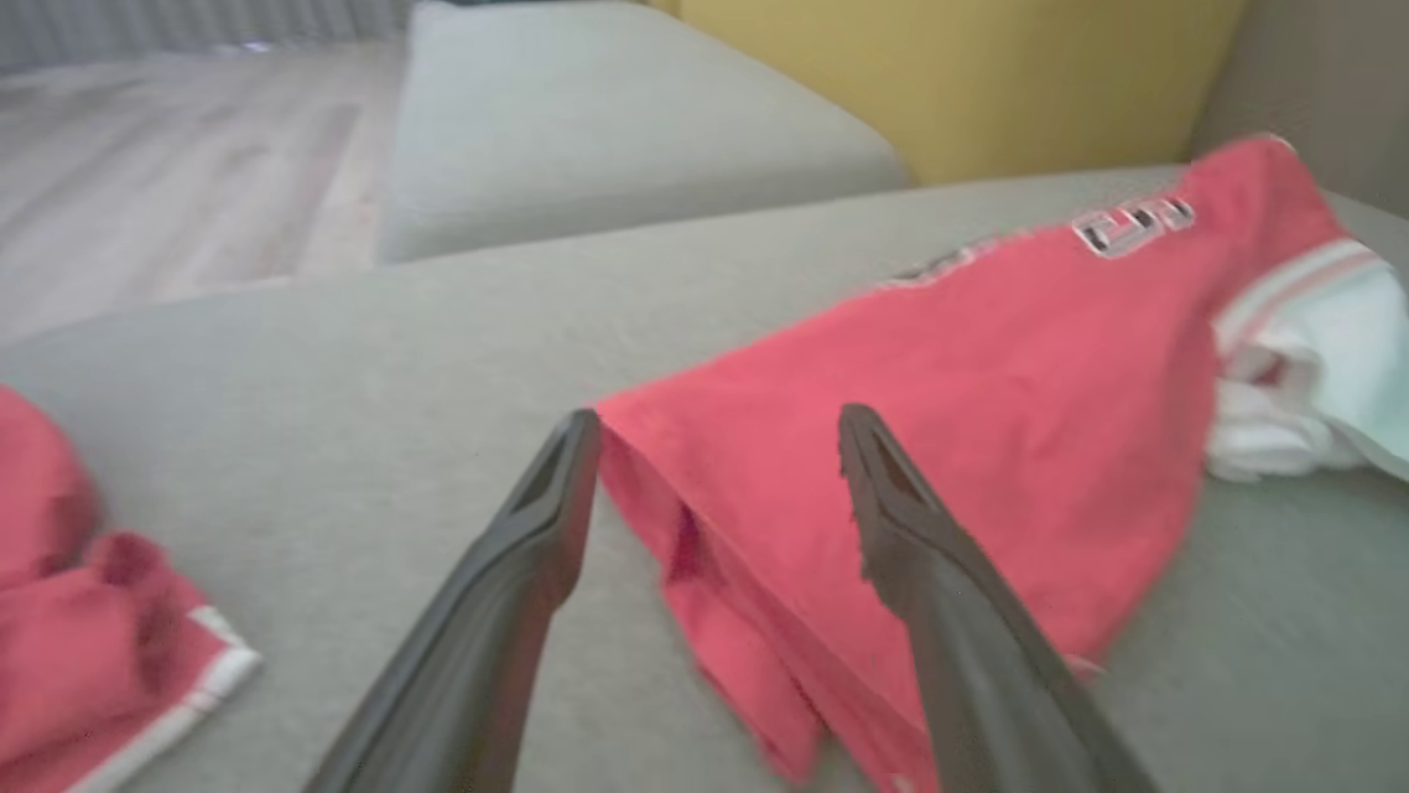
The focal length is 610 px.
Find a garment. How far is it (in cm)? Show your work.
Position in the image: (1031, 354)
Edges: (944, 257), (1108, 644)
Size in pixels = √((1108 − 944)² + (644 − 257)²) = 420 px
Actual size ≈ 15.3 cm
Depth = focal length × actual size / size in pixels = 610 × 15.3 / 420 = 22.2 cm
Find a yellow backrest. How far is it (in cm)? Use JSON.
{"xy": [1009, 26], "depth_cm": 56.9}
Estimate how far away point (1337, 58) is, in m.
0.56
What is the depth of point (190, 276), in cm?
109.3
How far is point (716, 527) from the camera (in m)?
0.17
